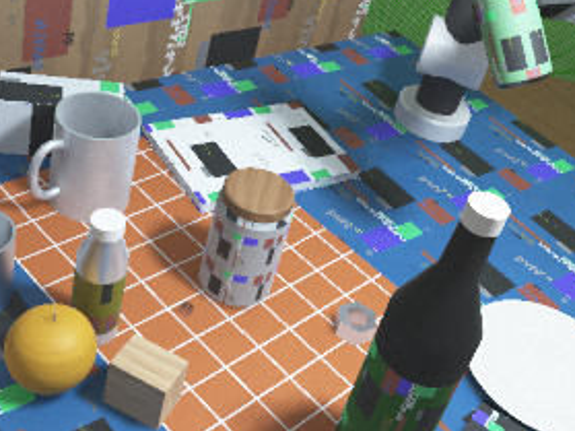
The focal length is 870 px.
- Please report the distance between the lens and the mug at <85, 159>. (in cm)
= 88.7
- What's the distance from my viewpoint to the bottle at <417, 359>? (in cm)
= 65.4
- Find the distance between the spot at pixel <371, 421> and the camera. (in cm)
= 71.0
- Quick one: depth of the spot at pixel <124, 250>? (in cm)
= 76.7
